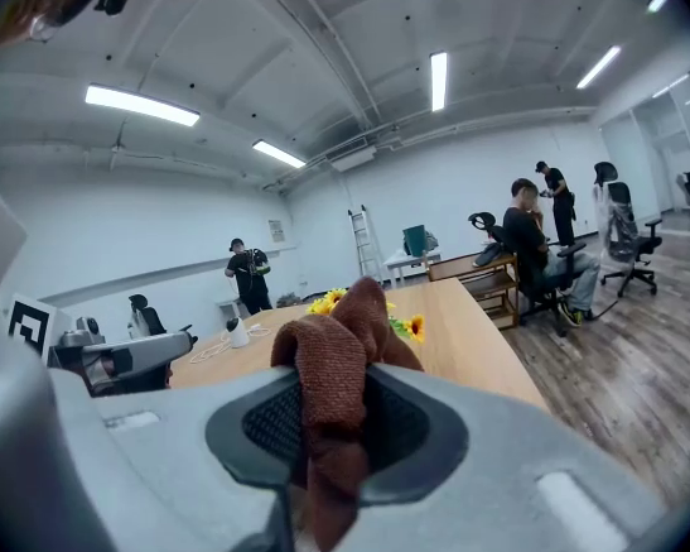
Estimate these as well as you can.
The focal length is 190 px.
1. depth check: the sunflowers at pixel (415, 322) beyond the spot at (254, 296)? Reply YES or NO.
NO.
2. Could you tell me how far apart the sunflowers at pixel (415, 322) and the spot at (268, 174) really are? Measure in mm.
4581
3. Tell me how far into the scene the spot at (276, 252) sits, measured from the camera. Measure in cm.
429.6
